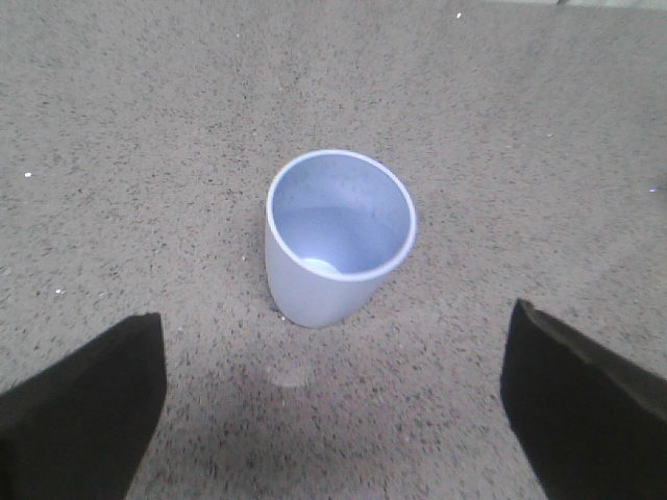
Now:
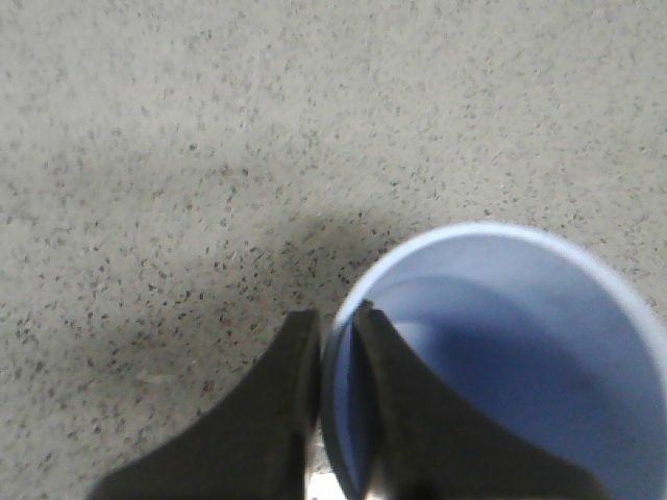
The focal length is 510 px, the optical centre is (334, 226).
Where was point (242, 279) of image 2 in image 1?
[239, 249]
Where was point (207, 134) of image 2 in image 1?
[219, 172]
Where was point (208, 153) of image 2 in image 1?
[219, 182]
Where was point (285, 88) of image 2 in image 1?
[265, 147]
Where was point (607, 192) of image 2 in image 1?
[475, 201]
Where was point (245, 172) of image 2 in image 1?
[241, 191]
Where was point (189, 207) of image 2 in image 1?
[208, 210]
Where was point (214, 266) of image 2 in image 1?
[223, 241]
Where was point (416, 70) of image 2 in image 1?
[346, 136]
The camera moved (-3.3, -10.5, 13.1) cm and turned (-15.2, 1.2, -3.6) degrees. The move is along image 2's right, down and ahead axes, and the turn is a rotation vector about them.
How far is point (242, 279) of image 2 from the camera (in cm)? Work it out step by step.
In image 1: (239, 249)
Lens distortion: small
Corrected for the turn = (239, 249) rotated by (15.2, -1.2, 3.6) degrees = (228, 105)
Parallax in y = 105 - 279 = -174 px
Pixels from centre = 105 - 226 = -121 px
Depth = (focal length · move down - pixels from centre · move ahead) / parallax = (510 · (-10.5) - (-121) · 13.1) / (-174) = (-5355 - (-1585.1)) / (-174) = -3769.9 / (-174) = 21.7 cm
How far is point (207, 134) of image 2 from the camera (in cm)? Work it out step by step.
In image 1: (219, 172)
Lens distortion: small
Corrected for the turn = (219, 172) rotated by (15.2, -1.2, 3.6) degrees = (208, 19)
Parallax in y = 19 - 134 = -115 px
Pixels from centre = 19 - 226 = -207 px
Depth = (focal length · move down - pixels from centre · move ahead) / parallax = (510 · (-10.5) - (-207) · 13.1) / (-115) = (-5355 - (-2711.7)) / (-115) = -2643.3 / (-115) = 23.0 cm
